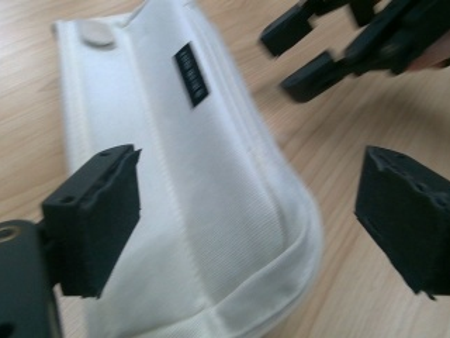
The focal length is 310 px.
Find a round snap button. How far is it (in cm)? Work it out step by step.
Position in the image: (99, 31)
Edges: (79, 33), (111, 33)
Size in the image = 111 - 79 = 32 px
Real size ~ 2.2 cm
Distance from the camera = focal length * real size / size in the image = 310 * 2.2 / 32 = 21.3 cm
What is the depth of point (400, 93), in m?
0.282
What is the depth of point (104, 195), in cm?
7.9
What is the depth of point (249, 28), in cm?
29.7
